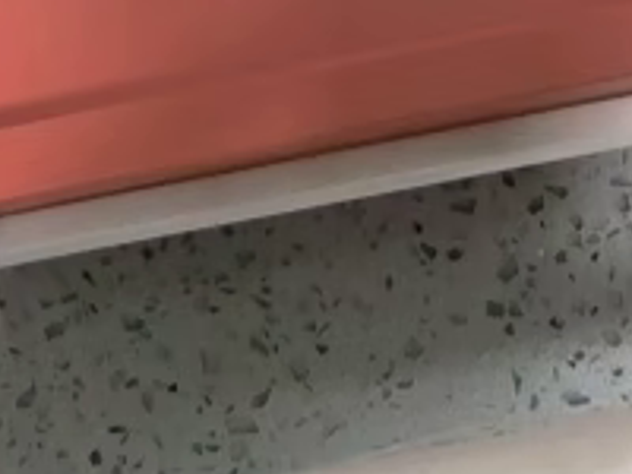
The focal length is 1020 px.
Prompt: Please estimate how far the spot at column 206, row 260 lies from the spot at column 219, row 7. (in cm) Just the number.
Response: 7.9

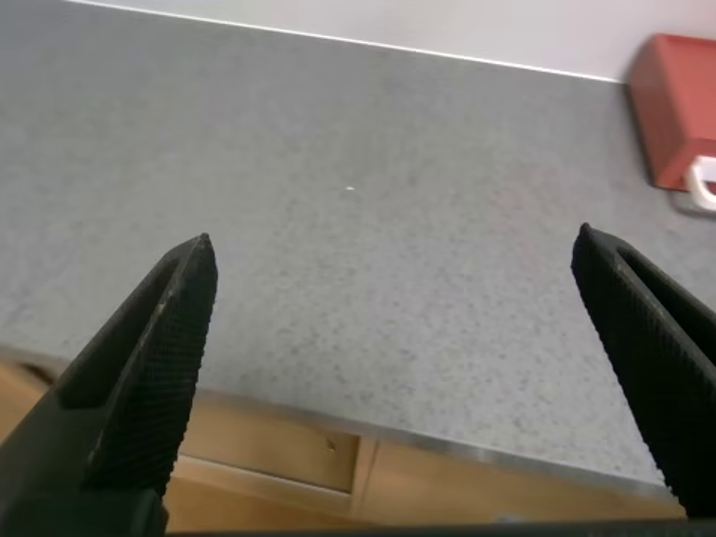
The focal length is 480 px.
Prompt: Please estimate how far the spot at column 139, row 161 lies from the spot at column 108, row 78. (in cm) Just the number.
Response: 18.6

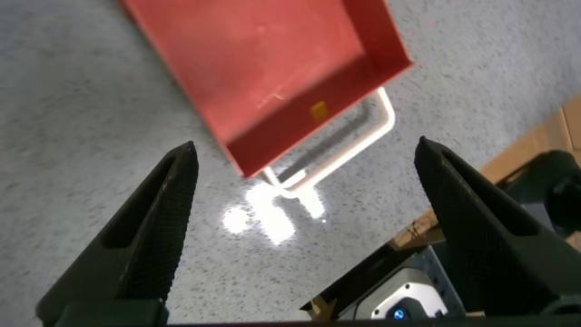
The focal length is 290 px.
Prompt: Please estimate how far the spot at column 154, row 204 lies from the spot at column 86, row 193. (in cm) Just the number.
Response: 23.1

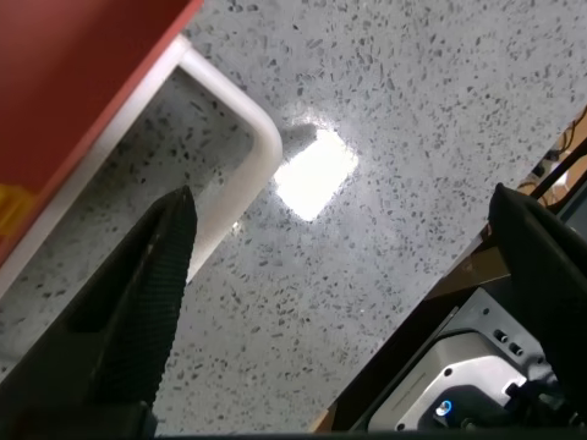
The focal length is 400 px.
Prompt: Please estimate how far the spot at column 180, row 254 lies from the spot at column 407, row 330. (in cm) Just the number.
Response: 28.2

